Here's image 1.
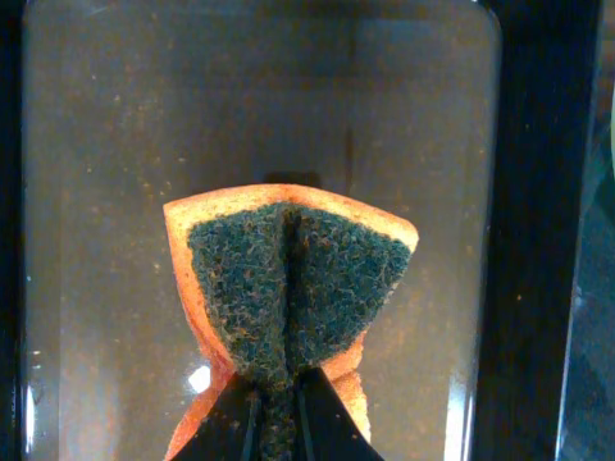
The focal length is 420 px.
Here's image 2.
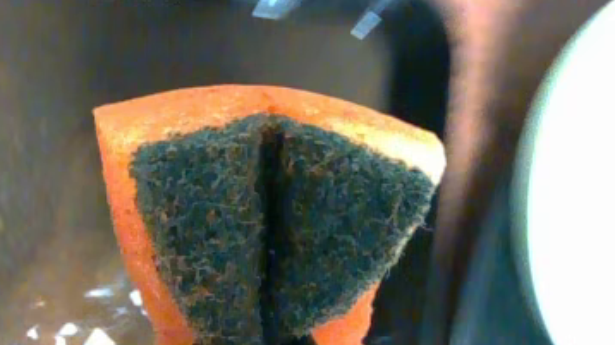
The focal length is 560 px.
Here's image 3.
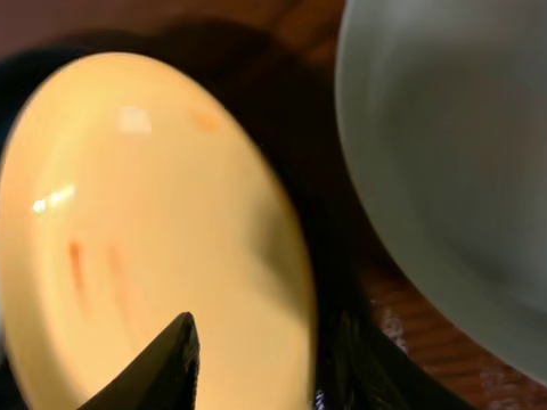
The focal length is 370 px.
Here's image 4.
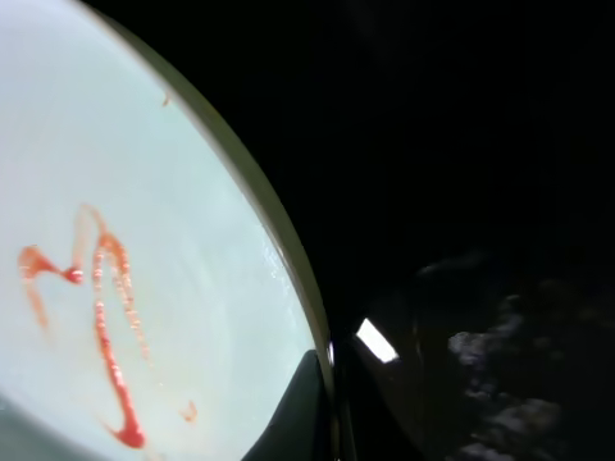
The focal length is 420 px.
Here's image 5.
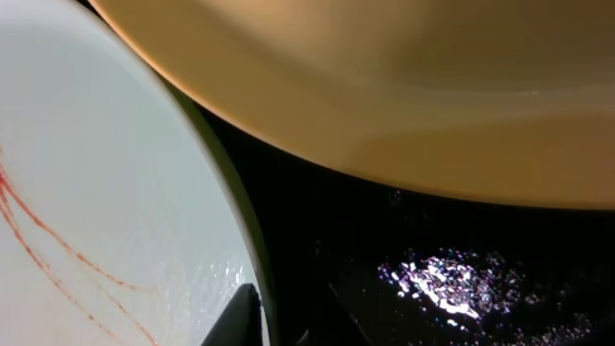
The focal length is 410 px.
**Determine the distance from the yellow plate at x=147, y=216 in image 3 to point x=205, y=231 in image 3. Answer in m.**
0.03 metres

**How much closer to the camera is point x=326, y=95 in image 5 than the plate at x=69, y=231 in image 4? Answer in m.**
0.03 metres

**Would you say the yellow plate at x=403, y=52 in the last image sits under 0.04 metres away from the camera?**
No

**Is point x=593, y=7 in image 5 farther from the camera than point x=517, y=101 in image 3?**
No

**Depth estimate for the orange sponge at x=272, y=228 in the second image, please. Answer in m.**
0.08 metres

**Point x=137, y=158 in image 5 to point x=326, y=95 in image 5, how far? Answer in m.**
0.06 metres

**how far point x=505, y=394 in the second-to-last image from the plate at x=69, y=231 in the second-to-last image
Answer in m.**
0.13 metres

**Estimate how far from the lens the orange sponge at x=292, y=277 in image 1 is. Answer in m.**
0.09 metres

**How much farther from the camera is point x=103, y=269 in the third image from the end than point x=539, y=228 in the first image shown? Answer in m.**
0.04 metres

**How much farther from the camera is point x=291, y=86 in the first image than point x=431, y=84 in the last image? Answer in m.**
0.07 metres

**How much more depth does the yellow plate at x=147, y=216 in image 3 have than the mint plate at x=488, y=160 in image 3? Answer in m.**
0.05 metres

